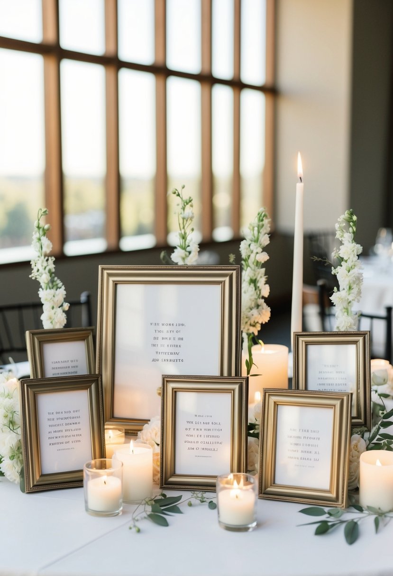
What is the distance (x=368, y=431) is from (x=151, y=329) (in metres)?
0.47

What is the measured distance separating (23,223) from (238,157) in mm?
3097

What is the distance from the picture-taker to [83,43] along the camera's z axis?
5.32 metres

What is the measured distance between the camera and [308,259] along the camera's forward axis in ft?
24.2

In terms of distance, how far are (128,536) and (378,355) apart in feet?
9.95

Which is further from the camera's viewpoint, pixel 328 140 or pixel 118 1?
pixel 328 140

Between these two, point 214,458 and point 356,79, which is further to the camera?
point 356,79

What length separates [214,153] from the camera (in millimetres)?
6941

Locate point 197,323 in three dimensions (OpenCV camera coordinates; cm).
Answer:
(0, 7, 129)

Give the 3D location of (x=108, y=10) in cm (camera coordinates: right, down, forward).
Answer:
(-75, -236, 549)

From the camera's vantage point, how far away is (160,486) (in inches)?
45.1

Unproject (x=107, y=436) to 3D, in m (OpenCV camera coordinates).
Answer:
(-0.18, 0.29, 1.28)

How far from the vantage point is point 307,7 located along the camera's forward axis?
743cm

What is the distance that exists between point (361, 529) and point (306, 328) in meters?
3.69

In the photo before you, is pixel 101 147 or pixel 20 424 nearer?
pixel 20 424

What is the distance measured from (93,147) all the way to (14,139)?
2.73 ft

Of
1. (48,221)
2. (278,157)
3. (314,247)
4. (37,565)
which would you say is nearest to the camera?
(37,565)

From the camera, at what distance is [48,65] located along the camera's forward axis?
197 inches

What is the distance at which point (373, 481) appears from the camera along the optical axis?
3.45 feet

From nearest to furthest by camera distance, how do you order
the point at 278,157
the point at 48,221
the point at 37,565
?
the point at 37,565 → the point at 48,221 → the point at 278,157

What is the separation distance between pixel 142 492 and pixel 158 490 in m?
0.06

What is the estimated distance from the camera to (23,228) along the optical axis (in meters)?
4.95

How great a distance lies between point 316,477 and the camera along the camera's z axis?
1.08 metres
